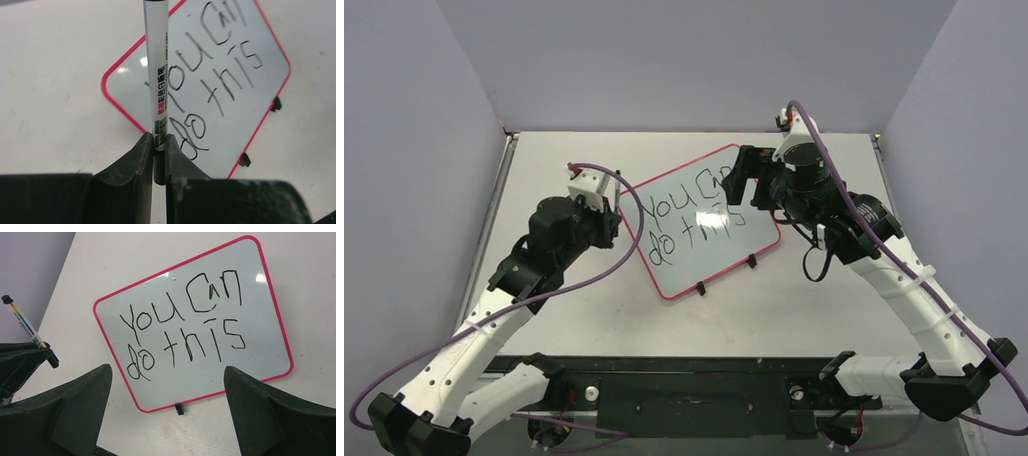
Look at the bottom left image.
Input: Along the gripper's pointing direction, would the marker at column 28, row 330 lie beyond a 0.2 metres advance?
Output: No
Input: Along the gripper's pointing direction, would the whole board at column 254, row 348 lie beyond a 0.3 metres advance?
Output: No
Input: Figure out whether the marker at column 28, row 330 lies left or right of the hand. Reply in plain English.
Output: To bring the tool in line with the marker at column 28, row 330, nudge it left.
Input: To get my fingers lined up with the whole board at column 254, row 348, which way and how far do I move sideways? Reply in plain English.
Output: The horizontal offset in the image from the tool tip to the whole board at column 254, row 348 is 16.8 centimetres to the right.
